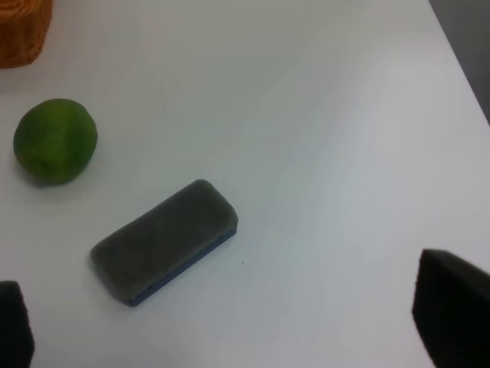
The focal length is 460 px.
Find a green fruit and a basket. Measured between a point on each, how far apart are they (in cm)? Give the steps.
Green fruit: pixel (55, 138), depth: about 32.8 cm
Basket: pixel (24, 18), depth: about 38.5 cm
Gap across the image: about 11.4 cm
Depth gap = 38.5 - 32.8 = 5.7 cm
Distance = sqrt(gap across the image^2 + depth gap^2) = sqrt(11.4^2 + 5.7^2) = 12.7 cm
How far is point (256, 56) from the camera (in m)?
0.448
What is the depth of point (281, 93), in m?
0.423
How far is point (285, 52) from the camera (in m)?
0.453
